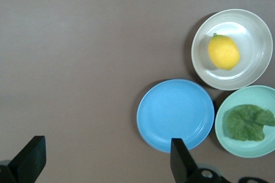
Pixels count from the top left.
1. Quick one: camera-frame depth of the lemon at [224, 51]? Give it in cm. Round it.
48
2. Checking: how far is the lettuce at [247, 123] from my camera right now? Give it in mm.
559
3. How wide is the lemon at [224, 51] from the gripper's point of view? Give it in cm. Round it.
7
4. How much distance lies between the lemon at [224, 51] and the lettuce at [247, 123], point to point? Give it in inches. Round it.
9
